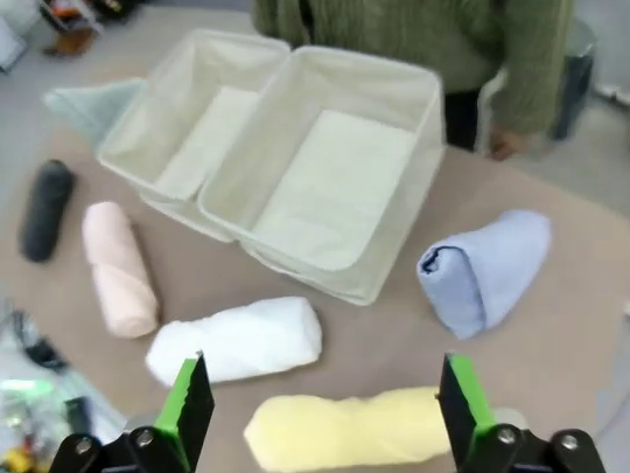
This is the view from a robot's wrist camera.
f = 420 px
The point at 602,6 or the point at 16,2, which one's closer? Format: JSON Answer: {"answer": "point at 602,6"}
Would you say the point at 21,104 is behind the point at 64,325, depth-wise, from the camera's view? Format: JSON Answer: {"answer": true}
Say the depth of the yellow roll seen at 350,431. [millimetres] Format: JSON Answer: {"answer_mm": 418}
